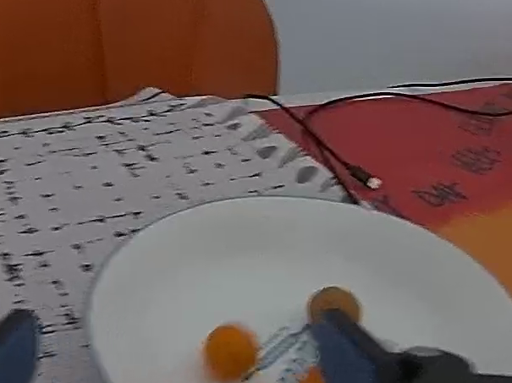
In the real scene, the white plate located at (245, 261) and the small orange fruit located at (231, 348) are separated by 8 cm, point to point.
Along the camera's viewing axis, the small orange fruit located at (231, 348) is 27 cm out.
